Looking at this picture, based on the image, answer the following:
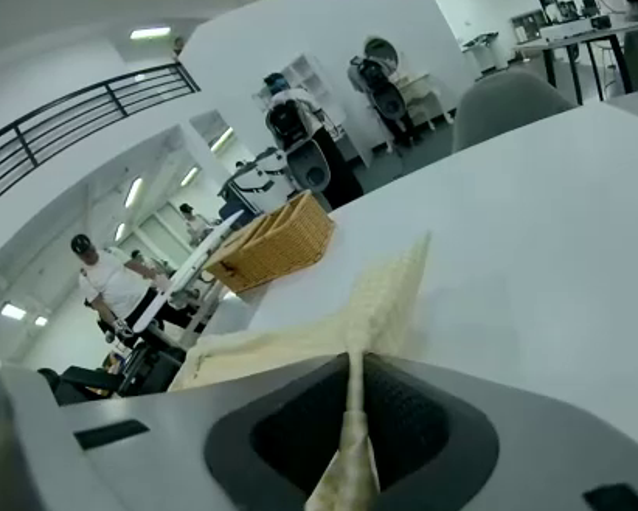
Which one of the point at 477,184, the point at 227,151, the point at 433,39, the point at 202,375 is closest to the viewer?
the point at 477,184

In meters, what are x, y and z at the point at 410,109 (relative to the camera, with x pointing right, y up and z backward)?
(1.195, 2.006, -2.690)

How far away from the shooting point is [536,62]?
2.44 metres

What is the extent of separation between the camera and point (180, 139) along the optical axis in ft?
11.65

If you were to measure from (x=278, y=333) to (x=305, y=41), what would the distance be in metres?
3.96

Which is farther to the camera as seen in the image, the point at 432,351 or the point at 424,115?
the point at 424,115

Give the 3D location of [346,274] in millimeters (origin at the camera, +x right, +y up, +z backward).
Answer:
(40, -28, -342)

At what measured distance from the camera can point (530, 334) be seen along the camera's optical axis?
12.8 centimetres

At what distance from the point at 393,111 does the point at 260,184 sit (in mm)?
2182

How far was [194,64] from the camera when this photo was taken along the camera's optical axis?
3354 millimetres

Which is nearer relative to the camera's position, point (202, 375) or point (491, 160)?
point (491, 160)

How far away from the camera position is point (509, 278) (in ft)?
0.55

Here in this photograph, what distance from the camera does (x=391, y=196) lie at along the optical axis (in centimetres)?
42.2

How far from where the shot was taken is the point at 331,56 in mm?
2725

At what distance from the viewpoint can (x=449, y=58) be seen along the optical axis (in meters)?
2.24

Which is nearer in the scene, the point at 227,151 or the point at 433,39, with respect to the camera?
the point at 433,39

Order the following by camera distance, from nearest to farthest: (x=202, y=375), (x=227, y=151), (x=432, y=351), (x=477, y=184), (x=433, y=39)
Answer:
(x=432, y=351), (x=477, y=184), (x=202, y=375), (x=433, y=39), (x=227, y=151)

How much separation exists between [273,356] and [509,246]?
290mm

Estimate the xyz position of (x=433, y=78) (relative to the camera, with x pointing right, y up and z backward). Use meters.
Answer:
(1.522, 2.493, -2.503)

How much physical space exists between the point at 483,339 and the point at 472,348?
1.2 centimetres

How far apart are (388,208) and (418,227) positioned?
0.10m

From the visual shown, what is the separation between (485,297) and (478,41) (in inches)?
248.23

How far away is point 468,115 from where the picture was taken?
494 mm
